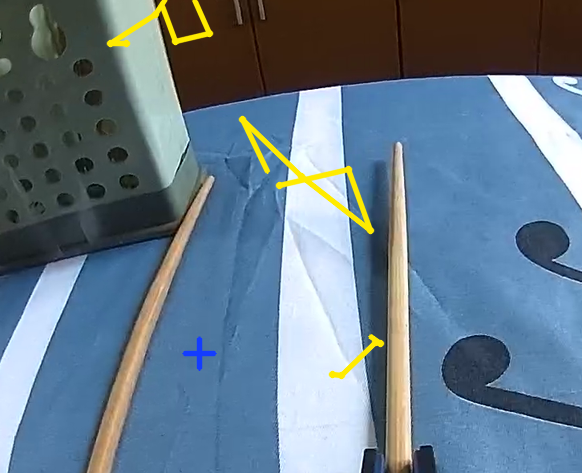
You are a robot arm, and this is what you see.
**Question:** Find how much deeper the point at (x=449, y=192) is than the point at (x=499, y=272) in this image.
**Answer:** about 4.6 centimeters

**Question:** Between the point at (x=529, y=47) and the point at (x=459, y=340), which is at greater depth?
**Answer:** the point at (x=529, y=47)

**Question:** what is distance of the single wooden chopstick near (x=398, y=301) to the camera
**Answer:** about 16.2 centimeters

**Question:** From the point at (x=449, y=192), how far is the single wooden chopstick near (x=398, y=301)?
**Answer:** about 7.6 centimeters

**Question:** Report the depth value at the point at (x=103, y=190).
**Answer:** about 21.7 centimeters

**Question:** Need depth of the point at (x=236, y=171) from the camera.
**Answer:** about 26.1 centimeters

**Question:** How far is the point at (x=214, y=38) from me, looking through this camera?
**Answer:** about 124.8 centimeters

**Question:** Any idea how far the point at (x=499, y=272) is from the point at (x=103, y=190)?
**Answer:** about 17.3 centimeters

